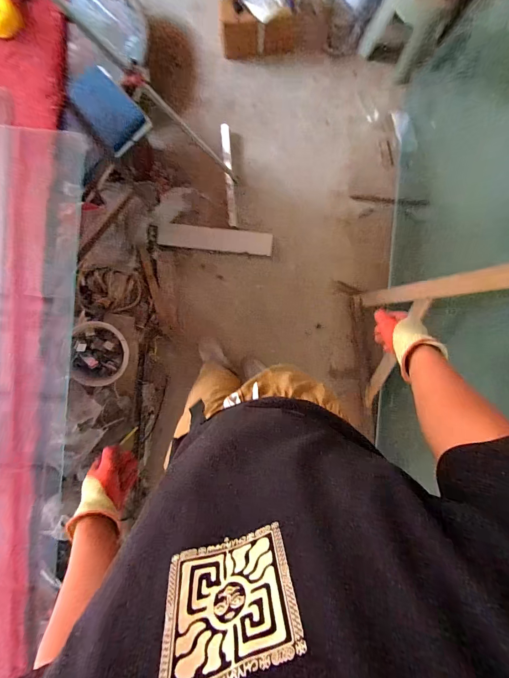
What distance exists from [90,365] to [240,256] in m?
0.824

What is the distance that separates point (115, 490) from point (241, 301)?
1.053m

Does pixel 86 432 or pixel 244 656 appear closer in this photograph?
pixel 244 656

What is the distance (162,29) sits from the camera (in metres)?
1.289

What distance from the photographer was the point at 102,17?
4.214ft

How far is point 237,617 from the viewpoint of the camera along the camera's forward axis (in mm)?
194

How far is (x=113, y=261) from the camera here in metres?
1.324

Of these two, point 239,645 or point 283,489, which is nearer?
point 239,645

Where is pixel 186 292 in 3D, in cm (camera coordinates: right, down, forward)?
(-33.9, -23.4, 148.9)

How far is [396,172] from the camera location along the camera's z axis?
146.1 cm

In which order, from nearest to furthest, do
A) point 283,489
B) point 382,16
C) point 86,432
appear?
point 283,489, point 86,432, point 382,16

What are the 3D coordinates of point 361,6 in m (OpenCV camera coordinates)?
(0.507, -1.588, 1.412)

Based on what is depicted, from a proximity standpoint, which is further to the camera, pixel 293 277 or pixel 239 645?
pixel 293 277

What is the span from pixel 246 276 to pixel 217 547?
1348 mm

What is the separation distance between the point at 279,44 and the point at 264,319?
128.7 centimetres

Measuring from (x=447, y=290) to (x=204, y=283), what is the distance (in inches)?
40.42

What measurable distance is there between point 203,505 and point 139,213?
137.2 centimetres

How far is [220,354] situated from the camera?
1.367 m

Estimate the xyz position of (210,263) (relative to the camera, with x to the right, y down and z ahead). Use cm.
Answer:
(-21.8, -37.6, 148.8)

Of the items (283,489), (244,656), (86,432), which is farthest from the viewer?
(86,432)

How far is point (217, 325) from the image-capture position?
60.15 inches

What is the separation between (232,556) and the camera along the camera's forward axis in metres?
0.232

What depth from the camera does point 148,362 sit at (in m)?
1.478
